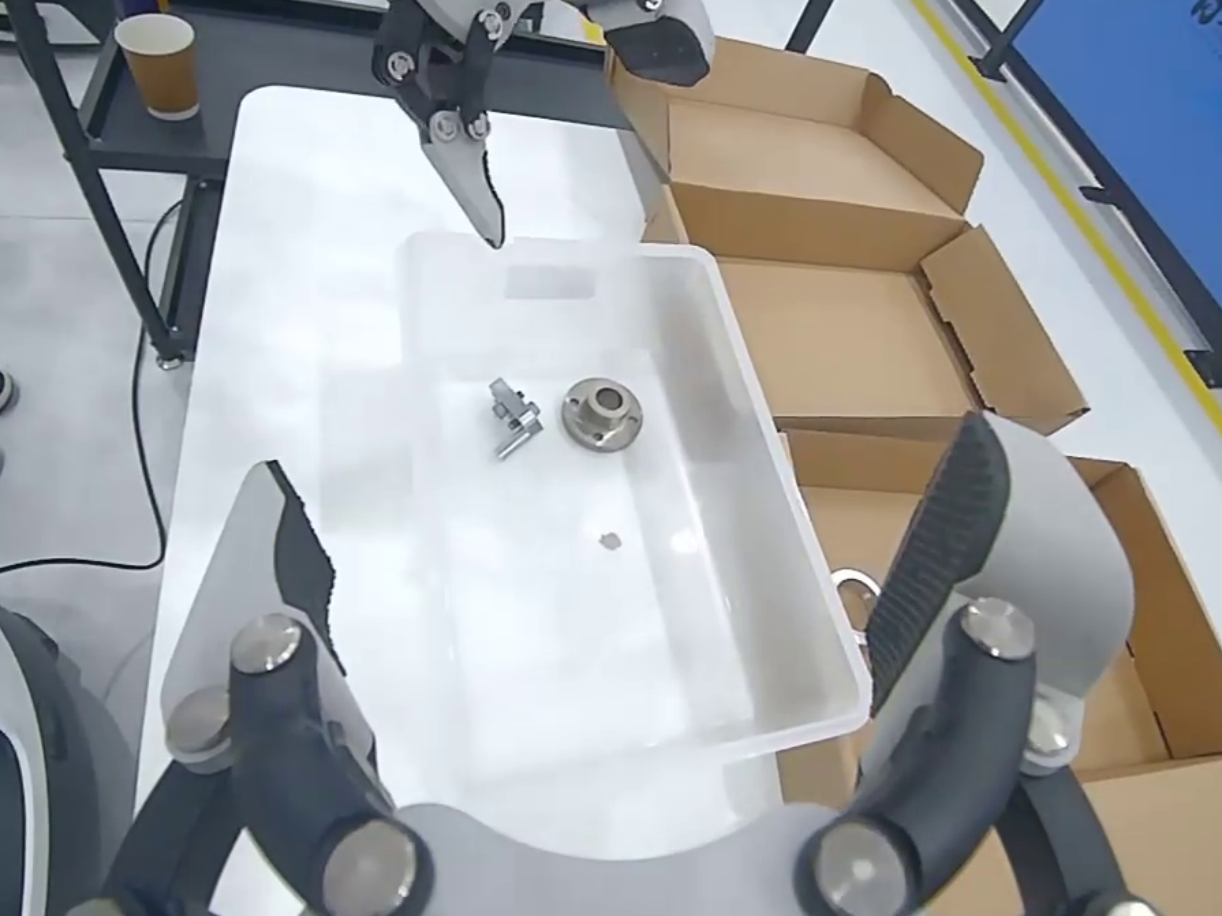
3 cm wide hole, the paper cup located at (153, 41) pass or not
Nope
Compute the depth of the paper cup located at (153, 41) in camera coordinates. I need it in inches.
25.7 in
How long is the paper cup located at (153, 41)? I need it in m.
0.107 m
